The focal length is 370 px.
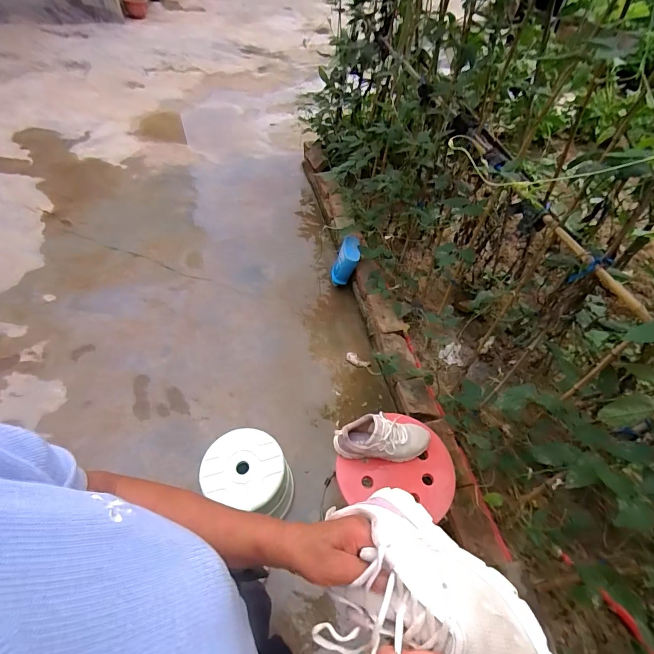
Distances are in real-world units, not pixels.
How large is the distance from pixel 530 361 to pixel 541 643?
1.470 m

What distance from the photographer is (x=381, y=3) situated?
1700mm

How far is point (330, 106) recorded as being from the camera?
213.0 centimetres

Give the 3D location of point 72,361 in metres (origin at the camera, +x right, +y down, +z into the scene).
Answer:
(-1.079, 0.145, 1.574)

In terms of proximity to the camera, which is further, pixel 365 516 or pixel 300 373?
pixel 300 373

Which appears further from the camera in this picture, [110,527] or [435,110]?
[435,110]

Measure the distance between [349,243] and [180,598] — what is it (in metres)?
1.710

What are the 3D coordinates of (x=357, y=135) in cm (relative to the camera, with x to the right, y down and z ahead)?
(13.5, -84.3, 163.2)

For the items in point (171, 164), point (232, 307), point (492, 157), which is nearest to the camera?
point (492, 157)

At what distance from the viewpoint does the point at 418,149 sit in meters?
1.406

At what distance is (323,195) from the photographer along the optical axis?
1.888 m

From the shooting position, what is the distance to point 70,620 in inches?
7.99

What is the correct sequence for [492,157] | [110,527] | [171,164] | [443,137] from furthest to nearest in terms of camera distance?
[171,164]
[443,137]
[492,157]
[110,527]

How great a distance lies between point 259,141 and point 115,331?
64.78 inches

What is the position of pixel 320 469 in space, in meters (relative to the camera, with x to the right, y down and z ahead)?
(-0.025, 0.524, 1.361)

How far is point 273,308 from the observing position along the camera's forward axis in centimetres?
179.2

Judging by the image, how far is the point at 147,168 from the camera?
7.877 ft

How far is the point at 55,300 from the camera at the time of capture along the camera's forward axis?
1777 mm

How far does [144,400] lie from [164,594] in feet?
4.519

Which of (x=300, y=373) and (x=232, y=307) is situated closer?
(x=300, y=373)

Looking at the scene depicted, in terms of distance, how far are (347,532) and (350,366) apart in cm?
127.1

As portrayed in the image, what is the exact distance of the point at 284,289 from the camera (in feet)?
6.022

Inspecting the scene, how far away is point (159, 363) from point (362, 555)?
1451 mm
